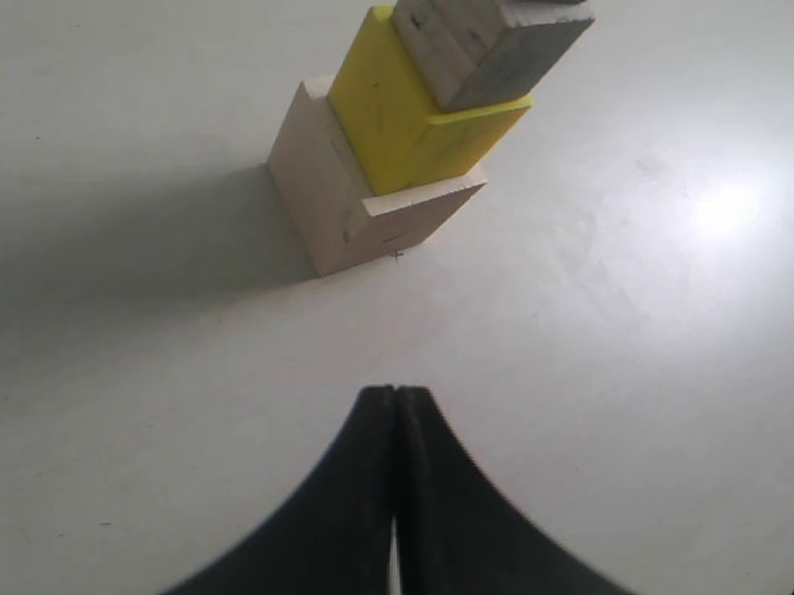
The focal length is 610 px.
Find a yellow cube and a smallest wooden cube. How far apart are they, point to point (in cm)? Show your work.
Yellow cube: pixel (410, 143), depth ≈ 26.4 cm
Smallest wooden cube: pixel (349, 226), depth ≈ 30.9 cm
Difference in the image plane ≈ 4.4 cm
Depth difference = 30.9 − 26.4 = 4.5 cm
Straight-line distance = √(difference in the image plane² + depth difference²) = √(4.4² + 4.5²) = 6.3 cm
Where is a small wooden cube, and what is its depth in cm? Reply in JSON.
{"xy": [480, 52], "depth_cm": 22.6}
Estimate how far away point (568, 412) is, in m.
0.39
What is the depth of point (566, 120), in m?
0.50
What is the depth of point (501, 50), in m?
0.23
